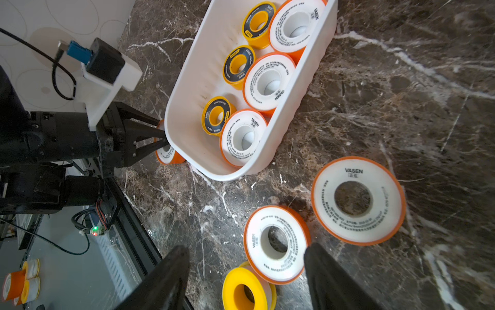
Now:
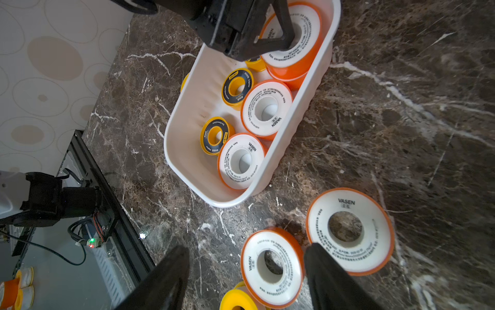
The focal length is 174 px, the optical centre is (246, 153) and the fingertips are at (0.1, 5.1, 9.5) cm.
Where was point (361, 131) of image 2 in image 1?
[368, 101]
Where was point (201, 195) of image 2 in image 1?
[202, 169]
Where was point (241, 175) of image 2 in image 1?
[244, 151]
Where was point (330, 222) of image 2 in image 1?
[337, 195]
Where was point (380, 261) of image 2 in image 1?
[391, 229]
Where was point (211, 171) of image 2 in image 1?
[213, 152]
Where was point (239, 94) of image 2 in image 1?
[240, 72]
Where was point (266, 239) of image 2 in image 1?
[270, 215]
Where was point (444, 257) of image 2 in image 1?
[459, 224]
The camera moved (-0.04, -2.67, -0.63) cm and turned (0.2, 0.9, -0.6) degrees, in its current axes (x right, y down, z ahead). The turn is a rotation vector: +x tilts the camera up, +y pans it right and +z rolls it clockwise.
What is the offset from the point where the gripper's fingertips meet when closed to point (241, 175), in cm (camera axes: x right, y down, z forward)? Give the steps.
Same point in image 1: (244, 151)
Lens distortion: small, but non-square pixels can throw off triangulation
Depth ≈ 22.2 cm
Right of the camera ≈ -0.6 cm
Down from the camera ≈ 2.5 cm
Offset = (right, down, depth) − fingertips = (-0.6, 2.5, 22.2) − (0.1, 5.1, 9.5) = (-0.7, -2.6, 12.7) cm
If I closed now, would that point be between the fingertips? no
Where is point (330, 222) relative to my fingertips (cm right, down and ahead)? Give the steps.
Same point in image 1: (337, 195)
Lens distortion: small, but non-square pixels can throw off triangulation
Depth ≈ 19.1 cm
Right of the camera ≈ 9.3 cm
Down from the camera ≈ 7.0 cm
Offset = (right, down, depth) − fingertips = (9.3, 7.0, 19.1) − (0.1, 5.1, 9.5) = (9.2, 1.9, 9.6) cm
If I closed now, would that point be between the fingertips? no
